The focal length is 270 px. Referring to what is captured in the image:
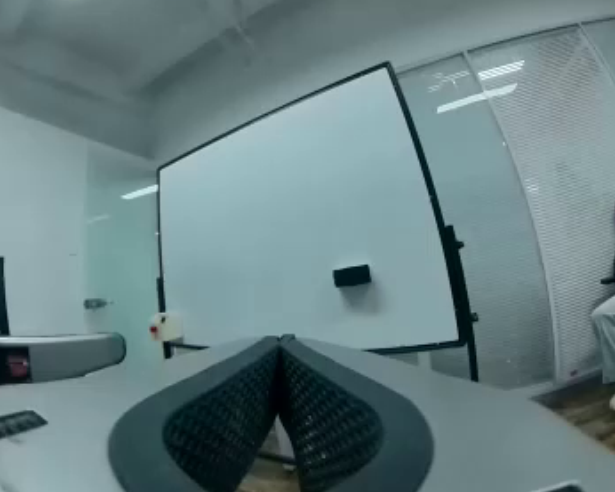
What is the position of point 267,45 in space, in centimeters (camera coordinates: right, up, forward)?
(-36.5, 194.0, 212.8)

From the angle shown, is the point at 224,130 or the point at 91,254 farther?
the point at 224,130

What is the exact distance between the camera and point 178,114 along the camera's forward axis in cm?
250.0

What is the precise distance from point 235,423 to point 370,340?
29.97 inches

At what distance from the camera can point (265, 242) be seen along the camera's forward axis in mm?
931

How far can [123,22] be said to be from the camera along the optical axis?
5.021 ft

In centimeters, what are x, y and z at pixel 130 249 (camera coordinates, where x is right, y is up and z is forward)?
(-152.3, -7.8, 206.1)

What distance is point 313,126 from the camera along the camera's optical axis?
2.820 ft

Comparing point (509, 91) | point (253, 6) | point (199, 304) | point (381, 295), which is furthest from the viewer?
point (253, 6)

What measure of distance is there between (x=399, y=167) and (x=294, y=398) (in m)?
0.76

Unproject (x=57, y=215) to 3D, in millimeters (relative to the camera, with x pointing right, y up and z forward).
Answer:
(-1884, 150, 1545)

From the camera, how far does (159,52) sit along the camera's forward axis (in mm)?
1983

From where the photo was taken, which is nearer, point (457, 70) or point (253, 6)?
point (457, 70)

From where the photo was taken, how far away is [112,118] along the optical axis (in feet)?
6.68

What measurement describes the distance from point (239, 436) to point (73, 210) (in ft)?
7.93

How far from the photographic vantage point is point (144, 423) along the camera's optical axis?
5.4 cm

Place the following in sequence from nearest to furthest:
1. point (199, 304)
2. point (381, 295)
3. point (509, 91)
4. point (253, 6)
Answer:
point (381, 295)
point (199, 304)
point (509, 91)
point (253, 6)

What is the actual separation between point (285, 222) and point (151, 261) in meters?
1.88

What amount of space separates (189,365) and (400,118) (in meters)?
0.85

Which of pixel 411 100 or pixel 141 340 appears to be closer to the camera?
pixel 411 100

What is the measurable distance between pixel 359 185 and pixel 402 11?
205.2cm

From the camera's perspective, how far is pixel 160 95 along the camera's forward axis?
2.63 metres

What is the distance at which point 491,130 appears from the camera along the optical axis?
4.952 feet
